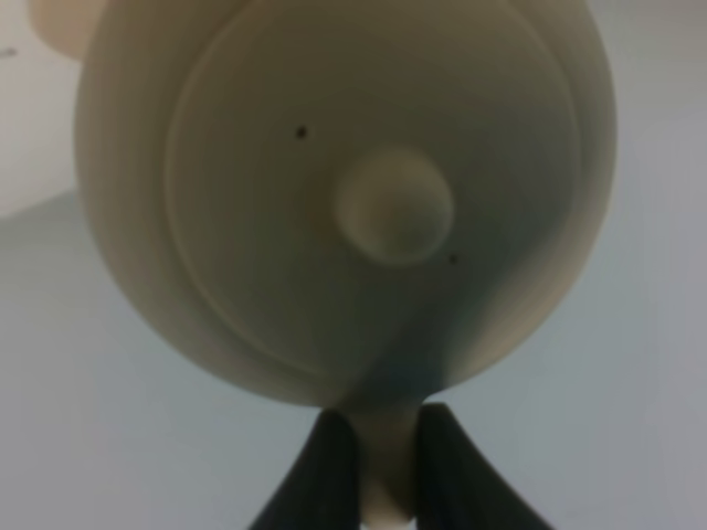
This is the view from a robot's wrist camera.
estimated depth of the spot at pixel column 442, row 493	88 millimeters.
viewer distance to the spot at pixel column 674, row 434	440 millimeters.
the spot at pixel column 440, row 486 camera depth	90 millimeters.
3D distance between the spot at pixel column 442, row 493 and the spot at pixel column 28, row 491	529 millimeters.
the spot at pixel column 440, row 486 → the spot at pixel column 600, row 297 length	369 millimeters.
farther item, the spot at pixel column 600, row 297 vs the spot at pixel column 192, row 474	The spot at pixel column 192, row 474.
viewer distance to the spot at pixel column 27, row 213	489 millimeters.
